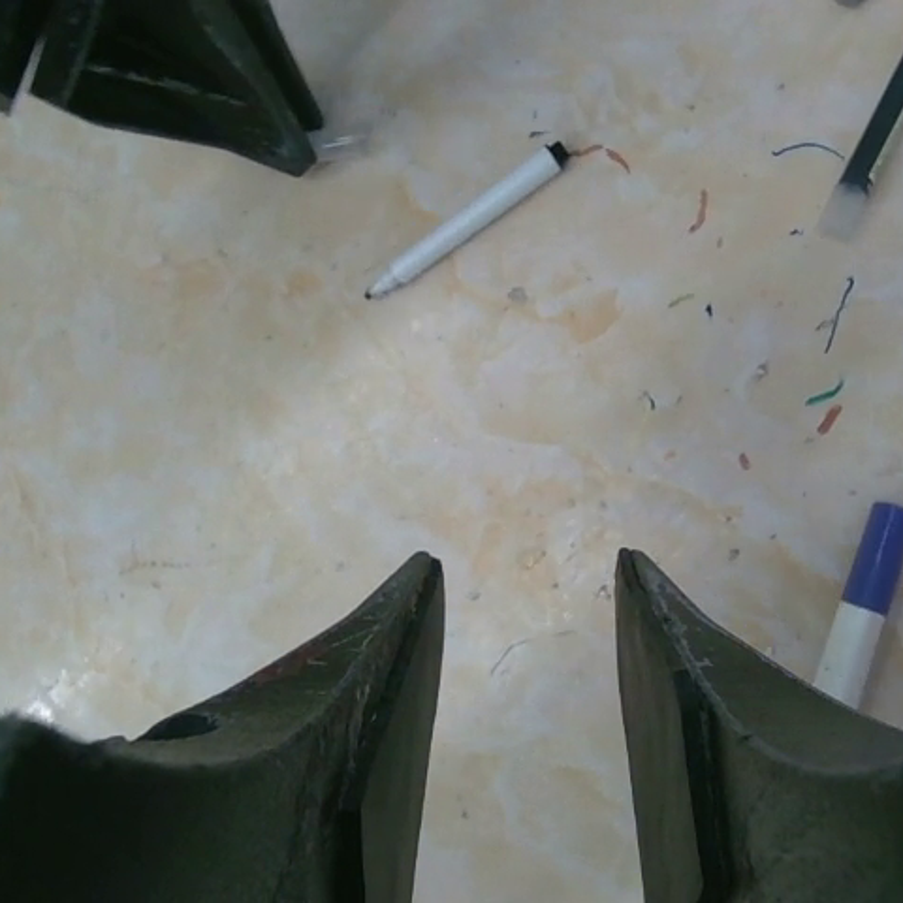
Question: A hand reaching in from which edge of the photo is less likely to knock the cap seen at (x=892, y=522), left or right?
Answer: left

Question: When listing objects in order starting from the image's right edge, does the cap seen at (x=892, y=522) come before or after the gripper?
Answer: before

